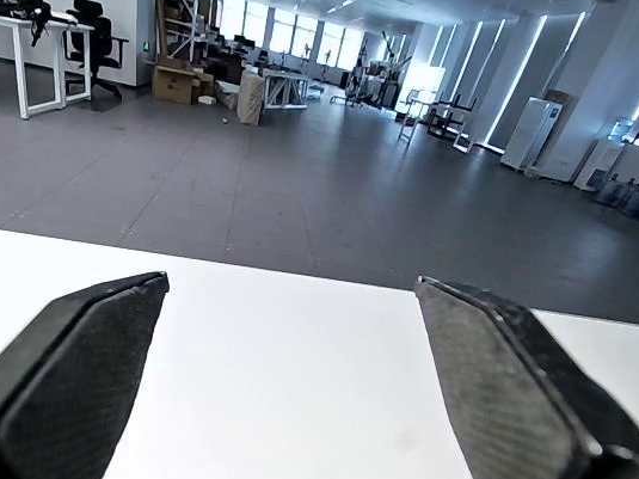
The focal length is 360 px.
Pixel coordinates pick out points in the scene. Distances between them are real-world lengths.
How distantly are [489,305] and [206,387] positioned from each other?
0.721ft

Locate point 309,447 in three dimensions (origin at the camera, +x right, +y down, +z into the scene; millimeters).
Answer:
(-6, 131, 219)

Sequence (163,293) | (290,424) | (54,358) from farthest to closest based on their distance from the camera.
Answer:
(290,424) → (163,293) → (54,358)

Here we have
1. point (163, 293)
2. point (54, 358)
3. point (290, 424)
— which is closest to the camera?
point (54, 358)

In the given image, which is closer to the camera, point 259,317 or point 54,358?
point 54,358

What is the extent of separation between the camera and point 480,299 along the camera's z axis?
0.074 m

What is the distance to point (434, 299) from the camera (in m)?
0.090

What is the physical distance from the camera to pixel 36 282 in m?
0.286

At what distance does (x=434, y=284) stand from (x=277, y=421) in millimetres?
186

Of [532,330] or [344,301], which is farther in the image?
[344,301]

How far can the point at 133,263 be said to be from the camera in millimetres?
339

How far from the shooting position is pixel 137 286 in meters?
0.083

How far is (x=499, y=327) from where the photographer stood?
0.065m

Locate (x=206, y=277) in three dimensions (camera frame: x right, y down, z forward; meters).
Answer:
(-0.112, 0.038, 0.348)

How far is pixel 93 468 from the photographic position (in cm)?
6.0

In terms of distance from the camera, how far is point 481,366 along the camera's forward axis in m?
0.067

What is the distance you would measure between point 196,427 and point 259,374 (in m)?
0.060

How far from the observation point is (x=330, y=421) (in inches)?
9.46

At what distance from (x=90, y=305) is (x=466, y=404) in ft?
0.246

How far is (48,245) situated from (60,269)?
4.3 cm

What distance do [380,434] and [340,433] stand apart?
0.029 metres

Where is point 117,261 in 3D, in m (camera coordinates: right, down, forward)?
(-0.193, 0.021, 0.336)
